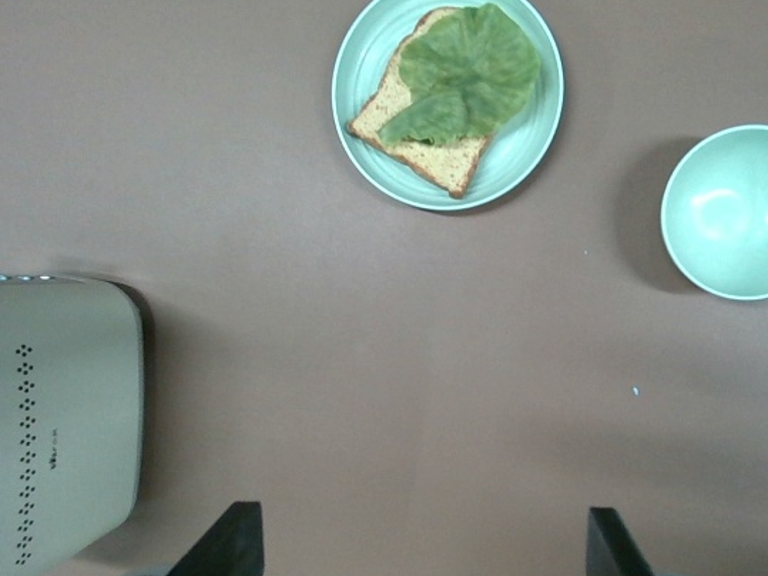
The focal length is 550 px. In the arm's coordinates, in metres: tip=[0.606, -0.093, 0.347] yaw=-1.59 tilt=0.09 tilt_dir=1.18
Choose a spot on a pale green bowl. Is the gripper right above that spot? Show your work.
Pale green bowl: at (751, 194)
Going straight down, the gripper lands at: (483, 374)
Offset right in the image ≈ 0.231 m
Offset up in the image ≈ 0.154 m
Image right, in the arm's axes = (cos(yaw), sin(yaw)) = (cos(-1.59), sin(-1.59)) = (-0.019, -1.000)
Image up, in the arm's axes = (-sin(yaw), cos(yaw)) = (1.000, -0.019)
Move = offset right × image right + offset up × image up = 0.231 × (-0.019, -1.000) + 0.154 × (1.000, -0.019) = (0.150, -0.234) m
Goal = tip + move = (0.606, -0.093) + (0.150, -0.234) = (0.756, -0.327) m
Distance to move = √(0.150² + (-0.234)²) = 0.278 m
Lined up (within 0.02 m)? 0.278 ≥ 0.02, so no
